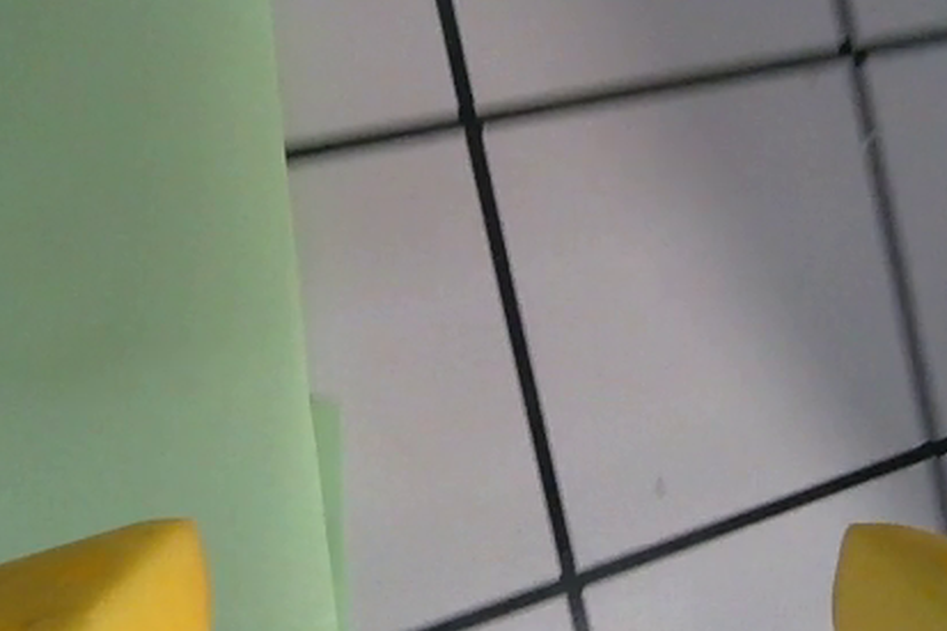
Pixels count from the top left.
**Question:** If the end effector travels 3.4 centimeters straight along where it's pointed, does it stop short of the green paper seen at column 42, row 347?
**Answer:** Yes.

